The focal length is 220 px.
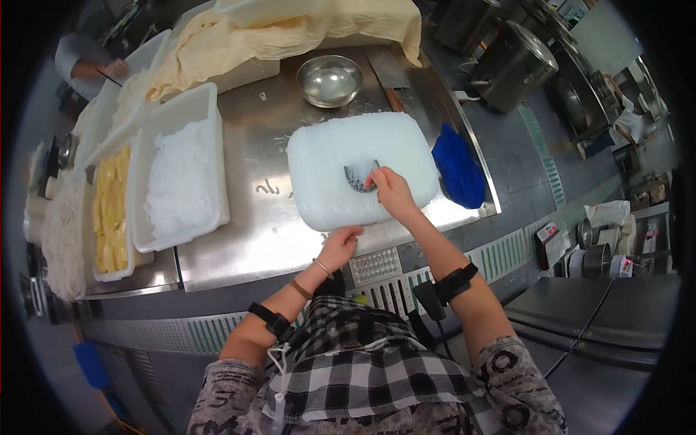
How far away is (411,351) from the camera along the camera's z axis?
0.243 m

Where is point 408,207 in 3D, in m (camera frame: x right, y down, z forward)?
(0.099, -0.017, 0.356)

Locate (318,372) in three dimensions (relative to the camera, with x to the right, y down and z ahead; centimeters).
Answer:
(-3.3, 17.4, 20.7)

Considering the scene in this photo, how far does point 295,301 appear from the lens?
1.180 ft

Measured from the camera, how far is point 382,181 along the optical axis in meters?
0.380

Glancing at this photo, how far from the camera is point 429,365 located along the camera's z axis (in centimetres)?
20.6

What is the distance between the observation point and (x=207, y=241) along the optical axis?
18.89 inches

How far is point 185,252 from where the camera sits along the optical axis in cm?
46.8

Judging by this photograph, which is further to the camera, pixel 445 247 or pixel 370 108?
pixel 370 108

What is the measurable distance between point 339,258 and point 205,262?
349 mm

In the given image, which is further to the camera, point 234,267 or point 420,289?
point 234,267

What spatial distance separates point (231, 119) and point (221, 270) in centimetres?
41.7

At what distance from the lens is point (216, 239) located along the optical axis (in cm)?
48.5

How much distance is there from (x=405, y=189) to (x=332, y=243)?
172 mm

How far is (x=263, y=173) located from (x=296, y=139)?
122mm

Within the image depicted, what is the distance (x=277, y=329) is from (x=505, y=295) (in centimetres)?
177.4

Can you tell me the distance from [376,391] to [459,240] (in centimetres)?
133.6

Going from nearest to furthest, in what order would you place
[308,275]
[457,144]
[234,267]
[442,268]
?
[442,268] → [308,275] → [234,267] → [457,144]

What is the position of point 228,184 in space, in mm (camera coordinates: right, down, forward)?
(-306, -86, 510)

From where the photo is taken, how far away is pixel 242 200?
0.502m

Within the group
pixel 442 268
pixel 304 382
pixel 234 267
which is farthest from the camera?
pixel 234 267

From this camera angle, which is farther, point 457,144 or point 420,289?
point 457,144

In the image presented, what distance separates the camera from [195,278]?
0.465 m
